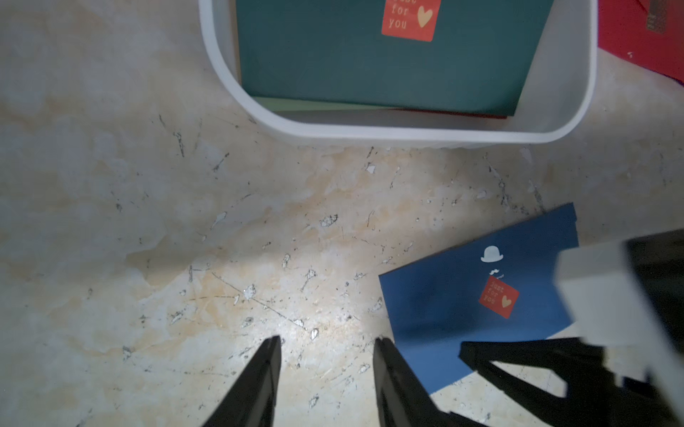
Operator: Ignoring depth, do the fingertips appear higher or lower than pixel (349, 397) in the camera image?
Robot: higher
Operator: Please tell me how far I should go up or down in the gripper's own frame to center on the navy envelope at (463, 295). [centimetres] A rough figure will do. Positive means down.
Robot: 7
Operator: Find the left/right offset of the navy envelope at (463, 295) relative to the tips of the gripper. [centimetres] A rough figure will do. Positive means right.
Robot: 12
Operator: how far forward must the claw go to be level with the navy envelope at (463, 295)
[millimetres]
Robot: 100
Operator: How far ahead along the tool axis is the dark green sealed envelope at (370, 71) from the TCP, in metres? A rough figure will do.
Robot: 0.13
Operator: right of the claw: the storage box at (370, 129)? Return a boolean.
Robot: true
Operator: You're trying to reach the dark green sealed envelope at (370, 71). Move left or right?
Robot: right
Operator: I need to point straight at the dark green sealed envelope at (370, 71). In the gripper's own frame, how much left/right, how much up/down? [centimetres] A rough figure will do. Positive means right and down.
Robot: 3, -10
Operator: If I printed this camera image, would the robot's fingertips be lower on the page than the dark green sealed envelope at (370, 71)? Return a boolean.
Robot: true
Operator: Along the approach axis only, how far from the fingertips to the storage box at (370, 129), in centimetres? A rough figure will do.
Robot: 7
